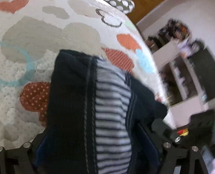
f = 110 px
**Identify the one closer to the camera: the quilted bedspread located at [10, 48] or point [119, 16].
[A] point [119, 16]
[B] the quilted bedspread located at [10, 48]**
B

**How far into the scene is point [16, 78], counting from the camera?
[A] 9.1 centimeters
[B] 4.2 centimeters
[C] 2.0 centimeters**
A

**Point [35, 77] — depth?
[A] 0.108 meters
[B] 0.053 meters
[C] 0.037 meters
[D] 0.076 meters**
A

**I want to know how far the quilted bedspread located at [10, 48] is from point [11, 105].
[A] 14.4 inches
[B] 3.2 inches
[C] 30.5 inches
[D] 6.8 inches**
B

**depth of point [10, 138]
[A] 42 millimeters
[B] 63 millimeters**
B

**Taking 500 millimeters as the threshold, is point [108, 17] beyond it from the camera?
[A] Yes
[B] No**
B

